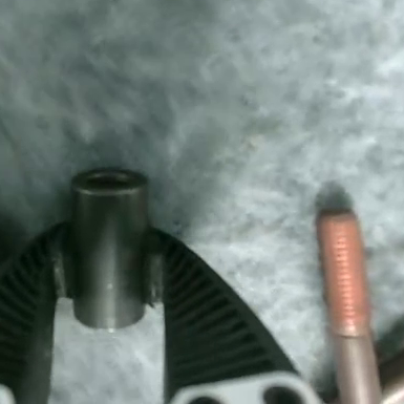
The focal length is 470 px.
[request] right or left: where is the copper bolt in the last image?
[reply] right
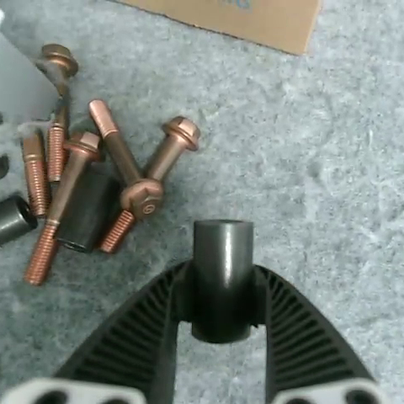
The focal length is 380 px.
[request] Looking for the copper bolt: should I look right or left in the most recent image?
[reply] left
